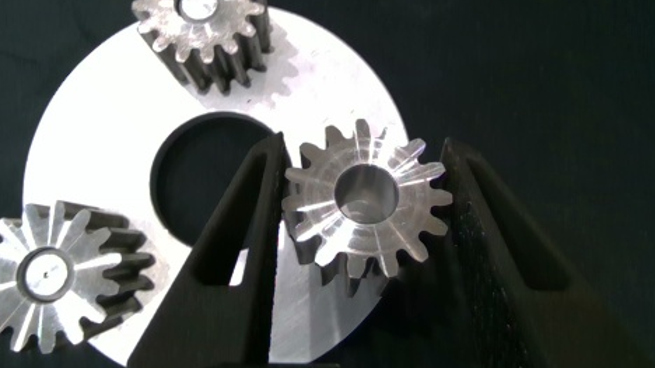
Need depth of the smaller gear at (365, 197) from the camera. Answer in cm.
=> 11.7
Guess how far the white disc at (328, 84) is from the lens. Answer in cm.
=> 17.0
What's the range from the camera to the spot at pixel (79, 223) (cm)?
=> 12.9
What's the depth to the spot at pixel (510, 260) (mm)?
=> 84
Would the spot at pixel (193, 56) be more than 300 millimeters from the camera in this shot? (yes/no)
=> no
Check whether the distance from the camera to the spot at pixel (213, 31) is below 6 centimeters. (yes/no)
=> no
